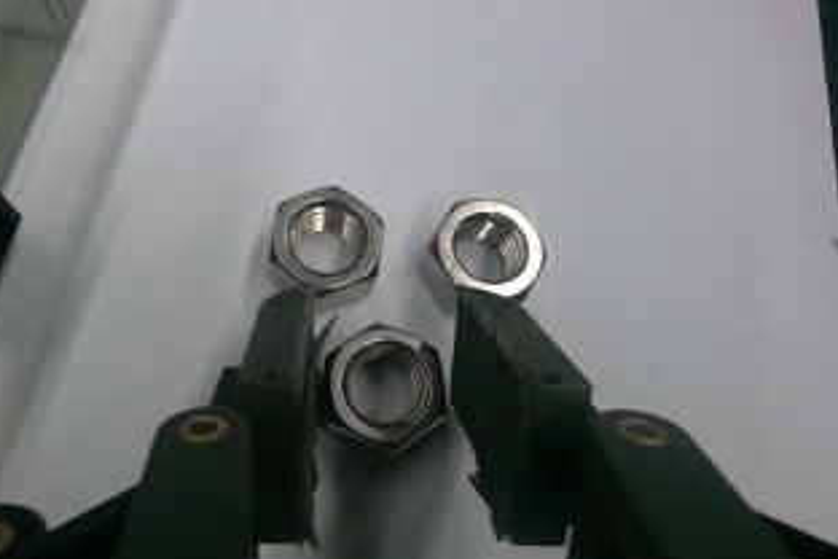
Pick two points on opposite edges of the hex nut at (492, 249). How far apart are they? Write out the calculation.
True size: about 2.4 cm
Endpoints: (419, 264), (540, 241)
Apparent size = sqrt((540 - 419)^2 + (264 - 241)^2) = 123 px
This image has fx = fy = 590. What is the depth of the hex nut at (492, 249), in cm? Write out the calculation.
Depth = focal length * true size / apparent size = 590 * 2.4 / 123 = 11.5 cm
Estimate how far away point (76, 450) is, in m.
0.106
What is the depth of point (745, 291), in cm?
12.7
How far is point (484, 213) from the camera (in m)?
0.111
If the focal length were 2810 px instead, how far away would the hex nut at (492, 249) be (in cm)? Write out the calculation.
Depth = focal length * true size / apparent size = 2810 * 2.4 / 123 = 54.8 cm
